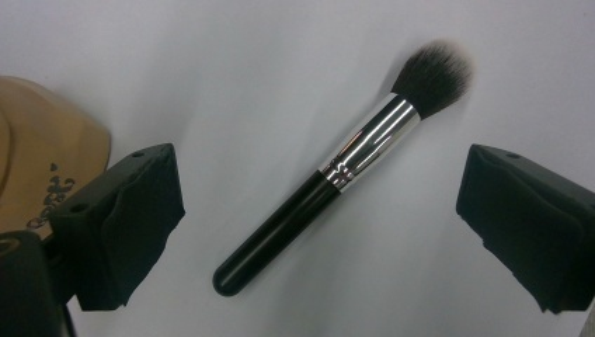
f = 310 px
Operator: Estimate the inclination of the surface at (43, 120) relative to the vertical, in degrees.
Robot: 0
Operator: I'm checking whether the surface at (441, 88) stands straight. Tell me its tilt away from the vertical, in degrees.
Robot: 62
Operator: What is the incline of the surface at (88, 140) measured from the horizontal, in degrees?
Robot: 88
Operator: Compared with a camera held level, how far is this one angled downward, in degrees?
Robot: 87
